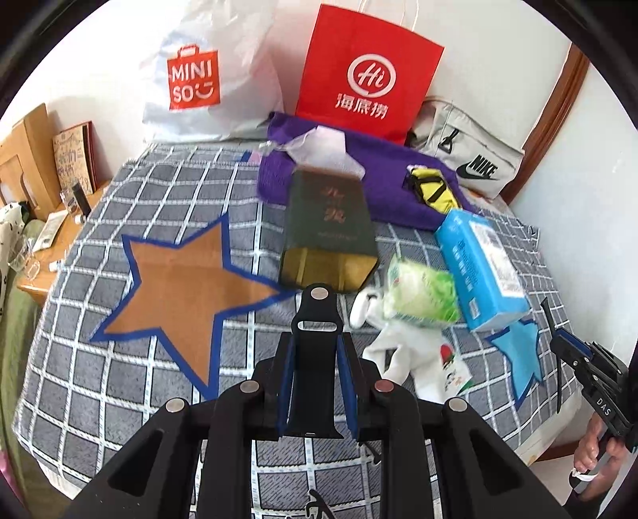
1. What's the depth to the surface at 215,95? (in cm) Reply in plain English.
It's roughly 25.4 centimeters from the lens.
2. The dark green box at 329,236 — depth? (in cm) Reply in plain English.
Somewhere near 19.2 centimeters.
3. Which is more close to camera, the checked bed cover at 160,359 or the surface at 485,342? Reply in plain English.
The nearer one is the checked bed cover at 160,359.
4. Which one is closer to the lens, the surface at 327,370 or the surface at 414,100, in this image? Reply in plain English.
The surface at 327,370, I think.
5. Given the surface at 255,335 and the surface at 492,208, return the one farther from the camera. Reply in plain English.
That would be the surface at 492,208.
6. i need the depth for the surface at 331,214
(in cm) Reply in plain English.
Around 20.7 centimeters.
